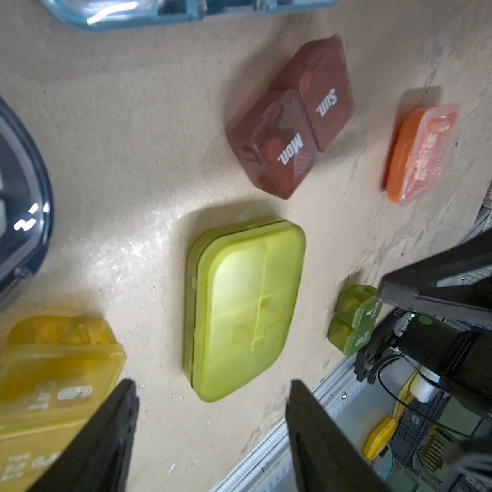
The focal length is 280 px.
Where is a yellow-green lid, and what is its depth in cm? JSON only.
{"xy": [245, 260], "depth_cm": 13.2}
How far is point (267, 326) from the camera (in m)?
0.16
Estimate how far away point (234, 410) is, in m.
0.21
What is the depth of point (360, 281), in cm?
27.0
